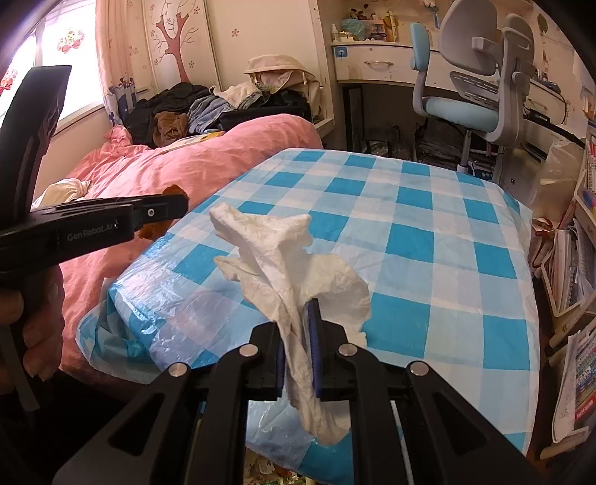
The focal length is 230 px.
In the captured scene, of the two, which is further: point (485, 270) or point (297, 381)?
point (485, 270)

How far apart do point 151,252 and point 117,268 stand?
0.06 m

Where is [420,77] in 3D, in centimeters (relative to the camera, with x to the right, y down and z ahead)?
(39.5, -55.8, 49.8)

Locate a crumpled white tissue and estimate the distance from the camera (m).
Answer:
(283,254), 0.125 m

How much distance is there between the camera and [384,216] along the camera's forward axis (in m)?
0.28

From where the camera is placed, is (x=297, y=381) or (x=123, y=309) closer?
(x=297, y=381)

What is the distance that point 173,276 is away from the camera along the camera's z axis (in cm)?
24.3

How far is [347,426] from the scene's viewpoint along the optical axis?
8.8cm

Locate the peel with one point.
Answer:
(151, 231)

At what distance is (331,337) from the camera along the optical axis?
8.8 cm

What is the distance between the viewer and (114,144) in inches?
33.28

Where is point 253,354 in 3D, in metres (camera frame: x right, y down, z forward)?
(-0.016, 0.036, 0.073)

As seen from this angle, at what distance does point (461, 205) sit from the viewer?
279 millimetres

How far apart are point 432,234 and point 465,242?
46 millimetres

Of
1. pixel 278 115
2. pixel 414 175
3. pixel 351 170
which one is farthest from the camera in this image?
pixel 278 115

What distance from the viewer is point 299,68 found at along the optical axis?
2.348ft

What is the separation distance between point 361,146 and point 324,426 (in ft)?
4.62

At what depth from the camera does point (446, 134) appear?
3.487ft
